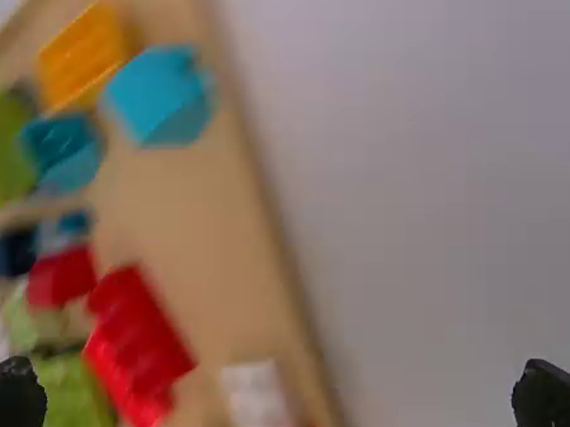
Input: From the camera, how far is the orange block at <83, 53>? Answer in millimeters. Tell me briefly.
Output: The depth is 222 millimetres.
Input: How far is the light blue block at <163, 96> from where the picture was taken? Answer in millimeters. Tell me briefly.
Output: It's roughly 195 millimetres from the lens.
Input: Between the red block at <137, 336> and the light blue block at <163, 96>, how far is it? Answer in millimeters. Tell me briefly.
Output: Looks like 121 millimetres.
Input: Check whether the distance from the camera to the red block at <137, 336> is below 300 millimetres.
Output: yes
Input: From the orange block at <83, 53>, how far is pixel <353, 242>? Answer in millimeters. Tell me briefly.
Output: About 149 millimetres, straight-line.
